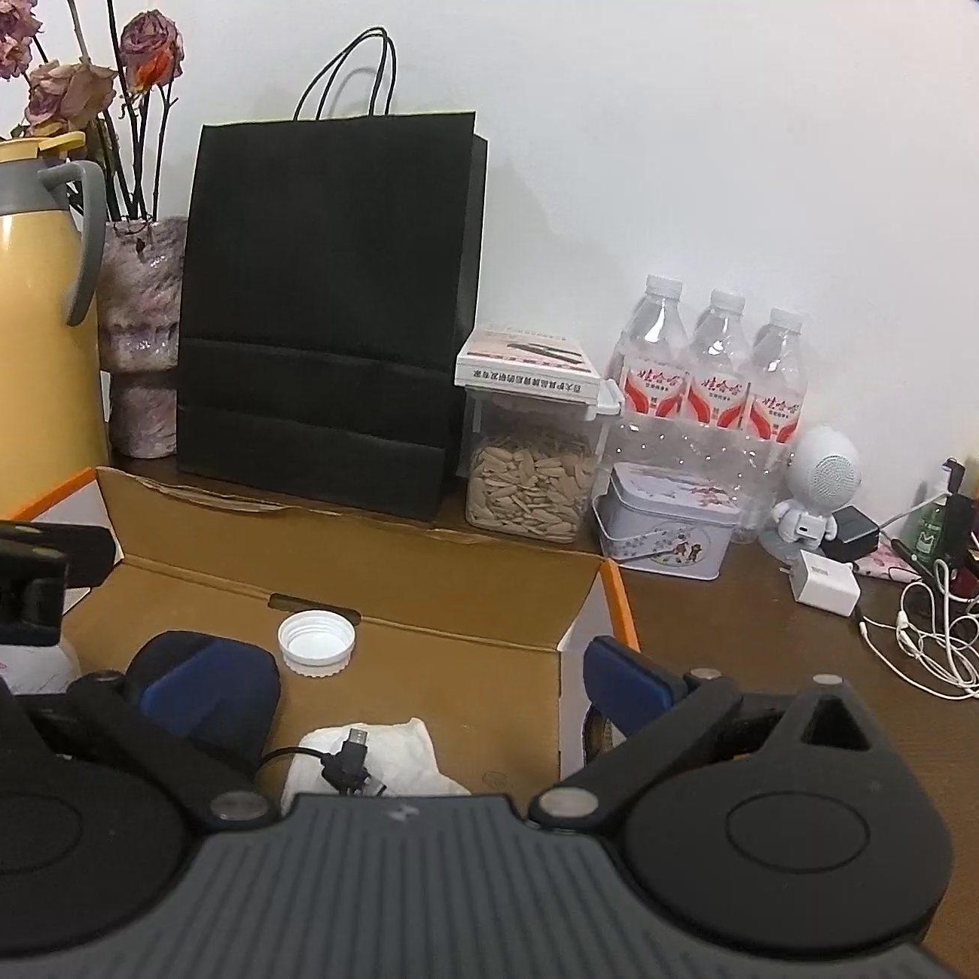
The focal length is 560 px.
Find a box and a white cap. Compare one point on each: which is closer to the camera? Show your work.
Box: pixel (665, 521), depth ≈ 40.1 cm
White cap: pixel (314, 640), depth ≈ 29.1 cm
Compare the depths: 29.1 < 40.1
Closer: white cap
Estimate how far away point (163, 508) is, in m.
0.334
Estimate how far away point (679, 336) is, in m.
0.436
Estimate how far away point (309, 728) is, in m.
0.255
